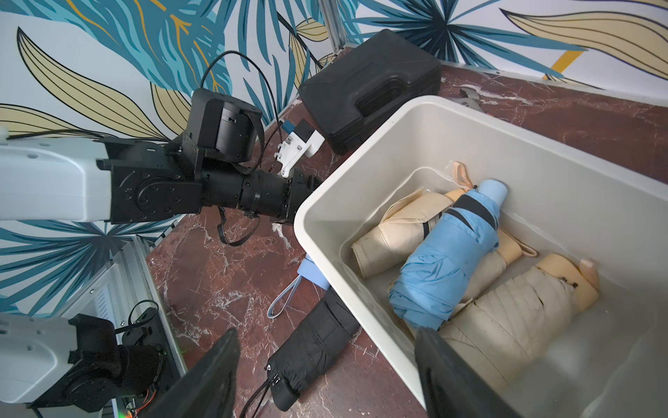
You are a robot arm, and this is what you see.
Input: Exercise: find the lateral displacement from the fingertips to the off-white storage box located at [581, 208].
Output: Right: 22.2 cm.
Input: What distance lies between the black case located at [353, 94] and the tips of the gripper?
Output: Roughly 42.4 cm.
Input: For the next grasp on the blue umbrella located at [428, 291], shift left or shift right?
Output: Right.
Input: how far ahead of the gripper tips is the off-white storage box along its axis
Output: Roughly 12.3 cm.
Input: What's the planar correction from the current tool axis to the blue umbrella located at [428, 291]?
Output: Right: 9.5 cm; down: 8.2 cm.
